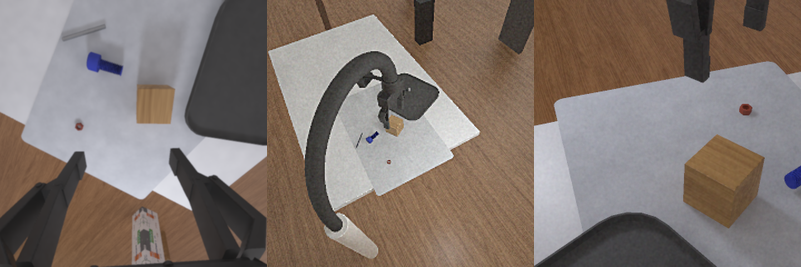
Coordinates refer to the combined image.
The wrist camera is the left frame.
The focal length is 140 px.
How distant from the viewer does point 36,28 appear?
0.258 meters

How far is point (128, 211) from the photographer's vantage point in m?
1.557

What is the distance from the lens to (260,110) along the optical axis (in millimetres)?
317

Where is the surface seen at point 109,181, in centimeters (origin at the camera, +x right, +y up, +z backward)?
(-6.7, -13.8, -40.6)

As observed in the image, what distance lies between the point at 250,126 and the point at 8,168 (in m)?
1.763

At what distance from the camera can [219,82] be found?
29.2 centimetres

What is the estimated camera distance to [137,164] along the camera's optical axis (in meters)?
0.380

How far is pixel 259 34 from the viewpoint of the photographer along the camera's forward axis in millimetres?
258

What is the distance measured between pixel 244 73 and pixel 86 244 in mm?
2309

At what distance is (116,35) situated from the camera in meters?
0.261

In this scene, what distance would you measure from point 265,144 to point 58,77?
48.4 centimetres

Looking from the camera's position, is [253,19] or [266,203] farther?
[266,203]

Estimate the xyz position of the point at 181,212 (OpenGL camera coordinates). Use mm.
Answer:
(519, -853, -1563)

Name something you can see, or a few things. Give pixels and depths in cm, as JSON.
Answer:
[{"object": "bolt", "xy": [102, 65], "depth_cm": 26.0}, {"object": "tray", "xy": [248, 71], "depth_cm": 28.4}, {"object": "nut", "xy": [78, 128], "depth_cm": 33.2}, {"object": "cube", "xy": [154, 104], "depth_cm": 25.0}]

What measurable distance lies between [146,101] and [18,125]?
1.302 m

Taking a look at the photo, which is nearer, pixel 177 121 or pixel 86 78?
pixel 86 78

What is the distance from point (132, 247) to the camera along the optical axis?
1302mm

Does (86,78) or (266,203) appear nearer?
(86,78)
